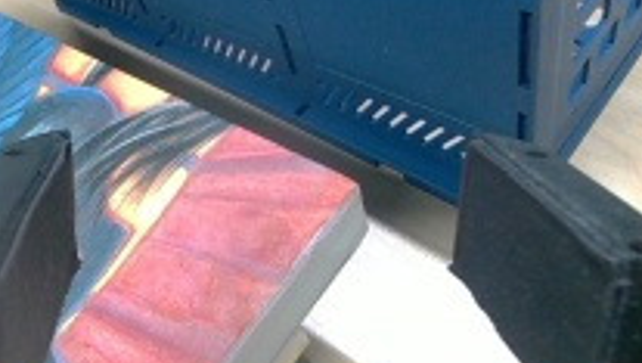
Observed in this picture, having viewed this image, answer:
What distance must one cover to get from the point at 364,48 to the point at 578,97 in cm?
6.7

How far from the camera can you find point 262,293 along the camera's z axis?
138 millimetres

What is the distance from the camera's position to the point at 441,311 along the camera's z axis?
0.206 metres

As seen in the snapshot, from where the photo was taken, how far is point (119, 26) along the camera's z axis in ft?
0.994

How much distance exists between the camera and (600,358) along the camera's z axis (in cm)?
7.8

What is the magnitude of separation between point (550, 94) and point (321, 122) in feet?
0.270

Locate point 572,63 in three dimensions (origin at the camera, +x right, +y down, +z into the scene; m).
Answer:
(0.068, -0.033, 0.198)

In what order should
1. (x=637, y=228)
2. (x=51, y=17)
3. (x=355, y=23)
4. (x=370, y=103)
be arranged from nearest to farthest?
(x=637, y=228) → (x=355, y=23) → (x=370, y=103) → (x=51, y=17)

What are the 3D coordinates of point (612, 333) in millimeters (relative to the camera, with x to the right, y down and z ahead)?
(29, 15, 76)

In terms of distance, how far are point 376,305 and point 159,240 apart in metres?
0.083

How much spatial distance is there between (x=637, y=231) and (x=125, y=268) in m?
0.104

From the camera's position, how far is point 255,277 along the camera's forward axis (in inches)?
5.53

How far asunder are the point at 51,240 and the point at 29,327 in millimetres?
13

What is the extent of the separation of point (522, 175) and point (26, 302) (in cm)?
6.4

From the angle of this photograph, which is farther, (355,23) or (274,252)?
(355,23)

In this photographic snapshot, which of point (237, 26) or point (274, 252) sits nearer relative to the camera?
point (274, 252)

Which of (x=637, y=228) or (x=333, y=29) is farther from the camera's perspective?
(x=333, y=29)

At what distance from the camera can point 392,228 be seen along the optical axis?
0.735 feet

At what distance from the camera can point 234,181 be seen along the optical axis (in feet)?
0.507

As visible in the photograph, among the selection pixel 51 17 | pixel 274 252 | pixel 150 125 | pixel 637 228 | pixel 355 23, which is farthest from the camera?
pixel 51 17

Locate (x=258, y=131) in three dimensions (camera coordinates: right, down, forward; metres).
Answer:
(-0.024, -0.019, 0.257)

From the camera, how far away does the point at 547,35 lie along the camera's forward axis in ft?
0.548

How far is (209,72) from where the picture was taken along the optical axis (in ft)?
0.891
